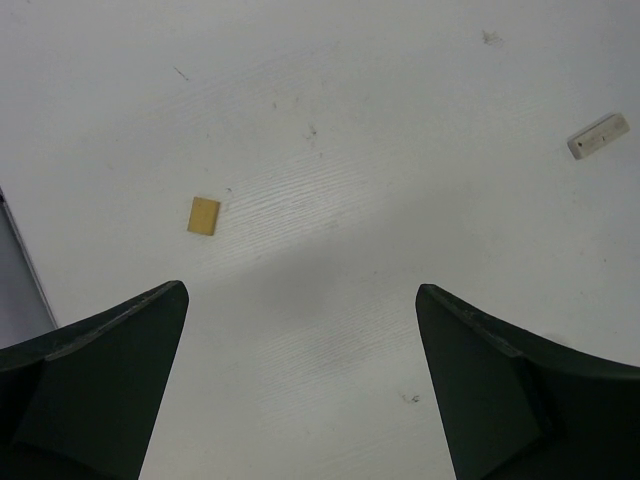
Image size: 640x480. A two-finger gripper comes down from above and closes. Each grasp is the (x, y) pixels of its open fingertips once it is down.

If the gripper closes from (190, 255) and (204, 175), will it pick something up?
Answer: Yes

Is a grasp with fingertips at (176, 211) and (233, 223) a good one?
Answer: Yes

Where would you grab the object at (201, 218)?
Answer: [[181, 211], [228, 221]]

